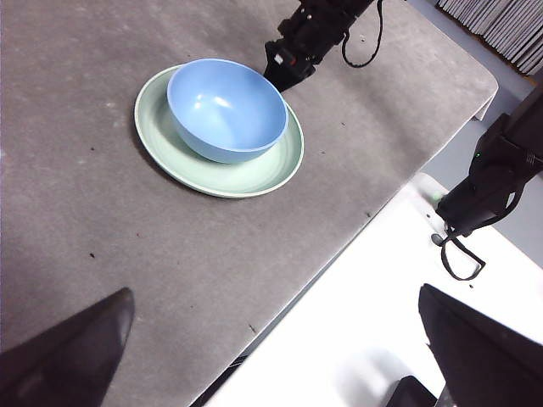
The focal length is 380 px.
Prompt: So if I just push forward from here, do I pass within 4.5cm of the blue bowl at (231, 114)?
Response: No.

Prompt: Test item: indicate whether the green plate at (255, 177) is located left or right of the gripper.
Response: left

Prompt: How far in front of the end effector tip, along its axis, is the green plate at (255, 177) (cm)? No need to be exact. Number only.
Response: 33

Prompt: Robot, how far forward along the approach axis is the blue bowl at (231, 114) from your fingertips (cm)? No need to be exact. Number only.
Response: 39

